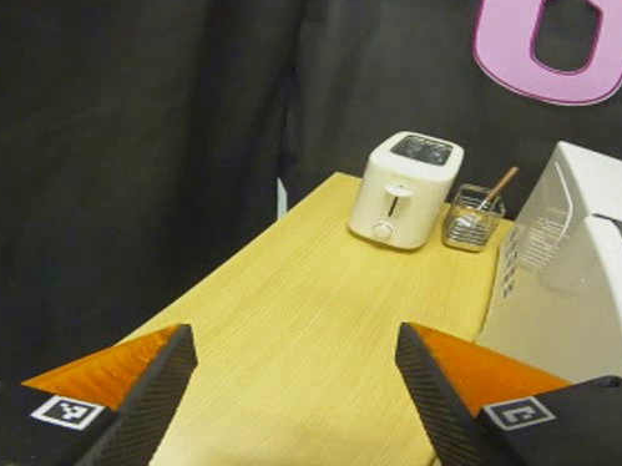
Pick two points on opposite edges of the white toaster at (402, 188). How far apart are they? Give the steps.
True size ≈ 12.4 cm
Opposite edges: (363, 175), (443, 203)
Apparent size = √((443 − 363)² + (203 − 175)²) = 85 px
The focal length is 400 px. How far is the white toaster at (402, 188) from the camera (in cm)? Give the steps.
Distance from the camera = focal length × true size / apparent size = 400 × 12.4 / 85 = 58.4 cm
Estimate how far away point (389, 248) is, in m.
0.610
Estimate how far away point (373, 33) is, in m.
0.713
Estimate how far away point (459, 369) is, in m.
0.100
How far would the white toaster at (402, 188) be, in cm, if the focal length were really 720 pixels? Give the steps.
Distance from the camera = focal length × true size / apparent size = 720 × 12.4 / 85 = 105.0 cm
